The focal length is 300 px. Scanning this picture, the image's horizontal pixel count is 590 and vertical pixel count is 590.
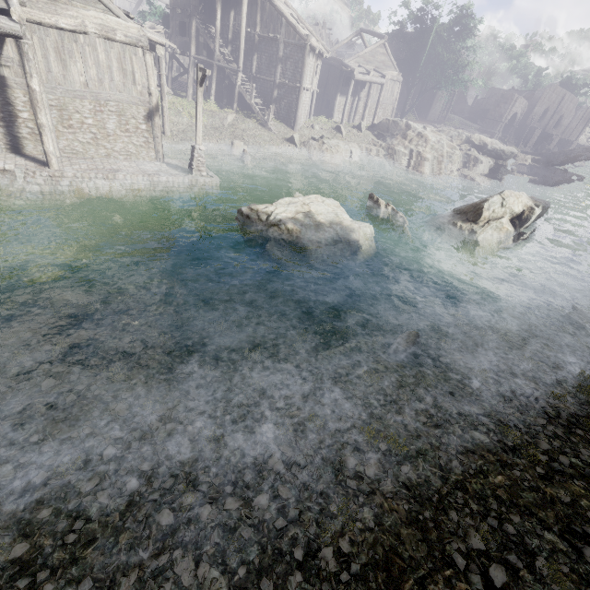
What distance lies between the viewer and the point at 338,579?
4.01 metres

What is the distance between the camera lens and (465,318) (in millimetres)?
10977

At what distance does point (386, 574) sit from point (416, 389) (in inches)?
159

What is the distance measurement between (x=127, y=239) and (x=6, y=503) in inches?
379

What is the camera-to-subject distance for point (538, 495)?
5207 mm

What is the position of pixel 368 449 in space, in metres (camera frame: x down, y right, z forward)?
(3.02, 1.43, 5.77)

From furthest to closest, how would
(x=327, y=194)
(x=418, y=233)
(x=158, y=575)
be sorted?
(x=327, y=194), (x=418, y=233), (x=158, y=575)

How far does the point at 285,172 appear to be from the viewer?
2214 centimetres

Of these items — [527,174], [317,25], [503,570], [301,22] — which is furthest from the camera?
[527,174]

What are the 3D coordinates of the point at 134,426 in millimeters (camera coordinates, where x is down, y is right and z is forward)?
(2594, -3176, 5824)

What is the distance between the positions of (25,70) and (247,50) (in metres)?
20.9

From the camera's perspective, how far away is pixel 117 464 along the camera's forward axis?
512 centimetres

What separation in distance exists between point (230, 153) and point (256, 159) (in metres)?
2.03

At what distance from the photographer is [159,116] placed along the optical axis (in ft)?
53.2

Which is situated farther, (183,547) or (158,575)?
(183,547)

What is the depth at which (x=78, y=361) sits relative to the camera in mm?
7023

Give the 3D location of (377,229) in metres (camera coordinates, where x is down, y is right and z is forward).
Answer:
(-3.86, 4.84, 17.30)

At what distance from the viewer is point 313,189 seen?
828 inches

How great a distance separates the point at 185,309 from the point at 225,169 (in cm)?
1432

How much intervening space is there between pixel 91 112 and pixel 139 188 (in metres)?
4.18

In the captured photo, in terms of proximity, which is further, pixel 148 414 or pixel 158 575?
pixel 148 414

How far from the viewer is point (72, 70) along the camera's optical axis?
13328mm

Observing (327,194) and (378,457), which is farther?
(327,194)
